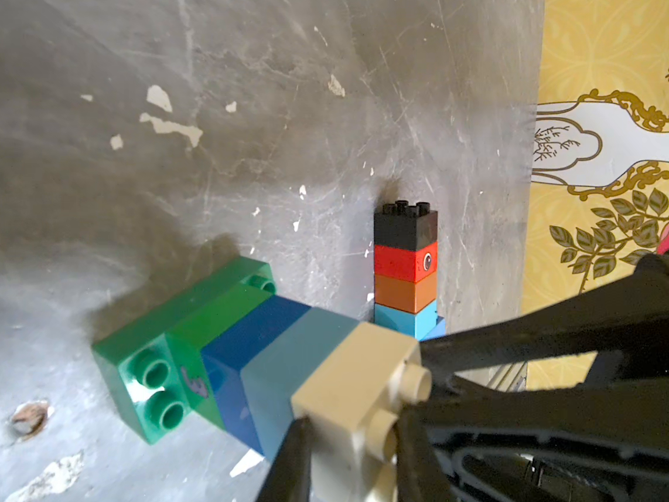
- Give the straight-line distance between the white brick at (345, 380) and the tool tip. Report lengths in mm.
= 12
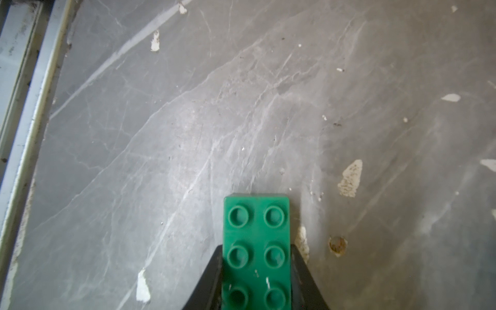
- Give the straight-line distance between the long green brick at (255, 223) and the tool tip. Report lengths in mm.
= 24
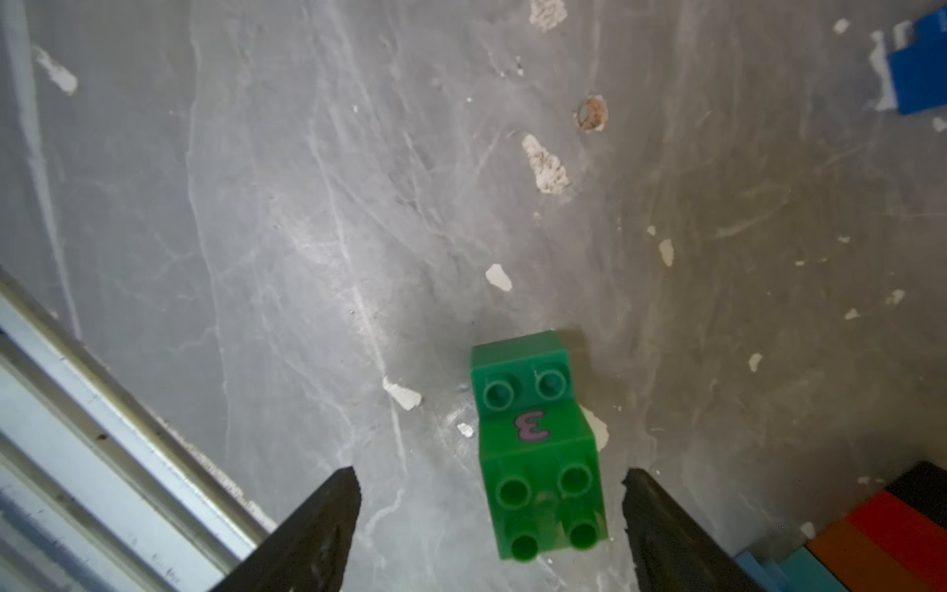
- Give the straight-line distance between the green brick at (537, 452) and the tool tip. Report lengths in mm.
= 19
